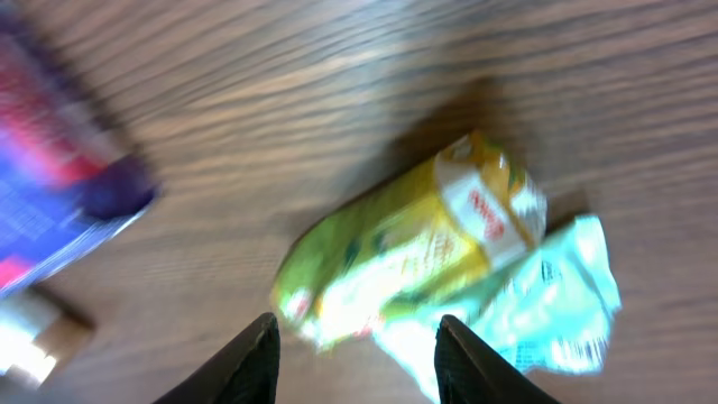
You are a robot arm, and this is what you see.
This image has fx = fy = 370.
Question: Sliding the camera sideways to get the purple pack at (75, 183) out of the shot quickest, which way should it move, left or right?
Answer: Right

Question: If a sheet were pulled sideways across the picture so it covered the purple pack at (75, 183) before the green packet at (540, 309), which side would it come from, left or right?
Answer: Left

Question: A scanner reads this picture one horizontal line at a time, beginning with the bottom line. Which of the green packet at (540, 309) or the purple pack at (75, 183) does it reach first?
Answer: The green packet

